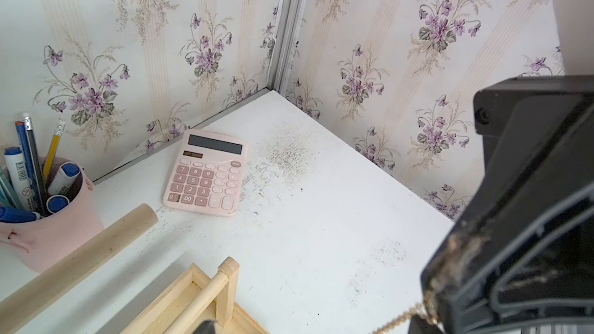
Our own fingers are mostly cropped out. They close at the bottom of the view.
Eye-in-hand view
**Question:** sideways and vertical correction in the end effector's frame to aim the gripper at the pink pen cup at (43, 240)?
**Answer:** left 12.4 in / down 5.7 in

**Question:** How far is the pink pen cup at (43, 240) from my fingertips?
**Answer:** roughly 15.9 in

